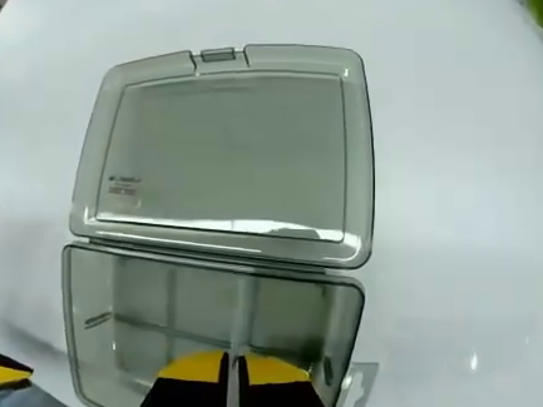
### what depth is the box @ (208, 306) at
15.2 cm

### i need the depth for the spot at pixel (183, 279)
15.6 cm

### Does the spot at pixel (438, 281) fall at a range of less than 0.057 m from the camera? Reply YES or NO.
NO

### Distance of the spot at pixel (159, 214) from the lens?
13.3 cm

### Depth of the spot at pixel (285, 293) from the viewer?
14.9 cm

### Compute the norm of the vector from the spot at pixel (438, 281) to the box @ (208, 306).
14.8 cm

